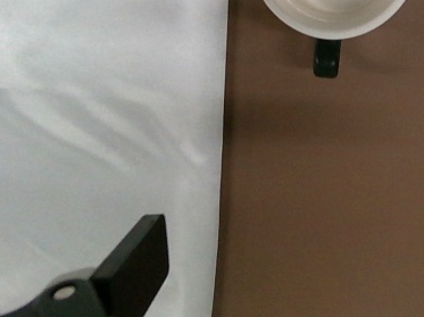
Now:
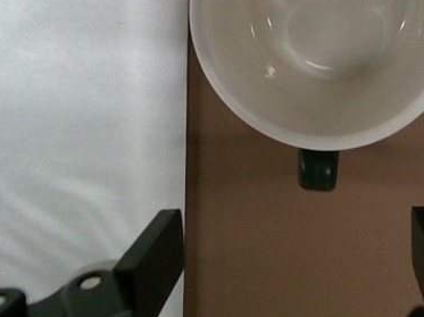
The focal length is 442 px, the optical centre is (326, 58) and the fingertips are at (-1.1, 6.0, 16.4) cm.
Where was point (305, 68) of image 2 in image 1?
[315, 4]
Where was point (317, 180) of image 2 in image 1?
[325, 70]
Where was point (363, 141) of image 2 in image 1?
[351, 34]
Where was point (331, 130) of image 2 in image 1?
[336, 29]
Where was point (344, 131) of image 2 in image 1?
[344, 29]
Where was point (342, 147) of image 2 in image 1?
[343, 36]
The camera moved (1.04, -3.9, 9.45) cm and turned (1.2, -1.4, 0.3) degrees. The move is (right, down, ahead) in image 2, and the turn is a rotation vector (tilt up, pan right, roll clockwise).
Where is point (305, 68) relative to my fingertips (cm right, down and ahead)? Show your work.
Same point in image 1: (315, 4)
Lens distortion: small
With the camera's turn undone = (315, 4) rotated by (-1.2, 1.4, -0.3) degrees = (326, 13)
Disparity in y = 13 − 68 = -55 px
Pixels from centre = 13 − 58 = -45 px
Depth = (focal length × move down − pixels from centre × move ahead) / disparity = (442 × (-3.9) − (-45) × 9.45) / (-55) = (-1723.8 − (-425.25)) / (-55) = -1298.55 / (-55) = 23.6 cm
Right of the camera = (x − centre x) × depth / focal length = (305 − 326) × 23.6 / 442 = -1.1 cm
Down from the camera = (y − centre y) × depth / focal length = (68 − 58) × 23.6 / 442 = 0.5 cm
From the fingertips = (right, down, depth) − fingertips = (-1.1, 0.5, 23.6) − (-1.1, 6.0, 16.4) = (0.0, -5.5, 7.2) cm
If I closed now, would that point be between the fingertips? no
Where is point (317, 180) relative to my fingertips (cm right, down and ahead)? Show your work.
Same point in image 1: (325, 70)
Lens distortion: small
With the camera's turn undone = (325, 70) rotated by (-1.2, 1.4, -0.3) degrees = (336, 79)
Disparity in y = 79 − 180 = -101 px
Pixels from centre = 79 − 58 = 21 px
Depth = (focal length × move down − pixels from centre × move ahead) / disparity = (442 × (-3.9) − 21 × 9.45) / (-101) = (-1723.8 − 198.45) / (-101) = -1922.25 / (-101) = 19.0 cm
Right of the camera = (x − centre x) × depth / focal length = (317 − 326) × 19.0 / 442 = -0.4 cm
Down from the camera = (y − centre y) × depth / focal length = (180 − 58) × 19.0 / 442 = 5.2 cm
From the fingertips = (right, down, depth) − fingertips = (-0.4, 5.2, 19.0) − (-1.1, 6.0, 16.4) = (0.7, -0.8, 2.6) cm
If I closed now, would that point be between the fingertips? no
